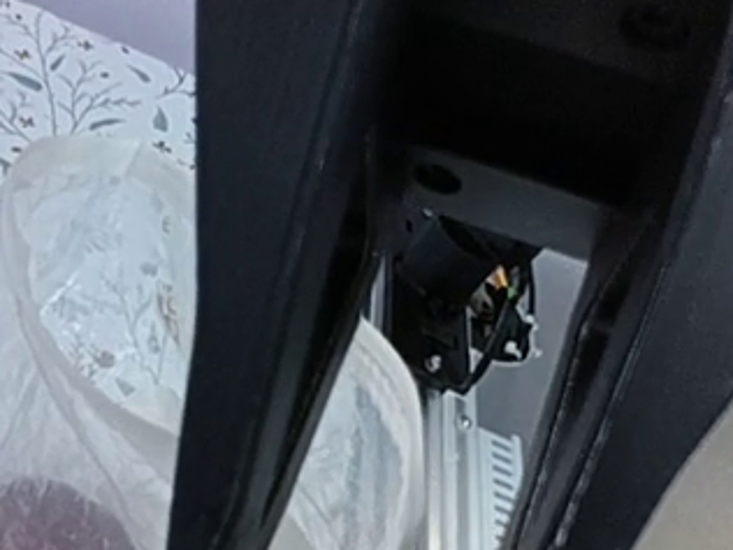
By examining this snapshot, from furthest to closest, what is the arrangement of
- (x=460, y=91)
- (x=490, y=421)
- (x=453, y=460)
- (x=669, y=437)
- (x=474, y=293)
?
1. (x=474, y=293)
2. (x=490, y=421)
3. (x=453, y=460)
4. (x=460, y=91)
5. (x=669, y=437)

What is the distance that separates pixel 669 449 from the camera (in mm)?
67

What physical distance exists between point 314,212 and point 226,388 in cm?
1.8

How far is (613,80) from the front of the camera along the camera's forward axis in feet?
0.308

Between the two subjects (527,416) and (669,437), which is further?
(527,416)

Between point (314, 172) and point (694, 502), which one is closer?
point (314, 172)

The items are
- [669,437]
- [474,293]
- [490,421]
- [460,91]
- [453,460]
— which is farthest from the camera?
[474,293]

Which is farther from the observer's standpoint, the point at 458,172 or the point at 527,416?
the point at 527,416

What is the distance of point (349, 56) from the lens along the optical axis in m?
0.070

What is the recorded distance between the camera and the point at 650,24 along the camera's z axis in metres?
0.077

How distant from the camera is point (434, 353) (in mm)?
555

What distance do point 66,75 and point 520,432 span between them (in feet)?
1.447

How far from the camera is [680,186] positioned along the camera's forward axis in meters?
0.068

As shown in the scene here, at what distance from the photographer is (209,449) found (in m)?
0.073

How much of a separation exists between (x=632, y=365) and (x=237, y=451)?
0.122ft

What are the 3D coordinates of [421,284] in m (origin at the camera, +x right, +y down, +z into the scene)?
(0.040, 0.007, 0.585)

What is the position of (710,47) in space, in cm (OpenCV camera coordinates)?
(3.6, -2.4, 7.5)

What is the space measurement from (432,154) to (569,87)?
23 millimetres

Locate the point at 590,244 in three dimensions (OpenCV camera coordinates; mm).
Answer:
(34, -5, 117)

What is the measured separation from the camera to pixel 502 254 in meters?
0.555

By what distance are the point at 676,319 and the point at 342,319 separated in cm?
5.0

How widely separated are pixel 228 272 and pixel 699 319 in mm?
43

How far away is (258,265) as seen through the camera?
7.2cm
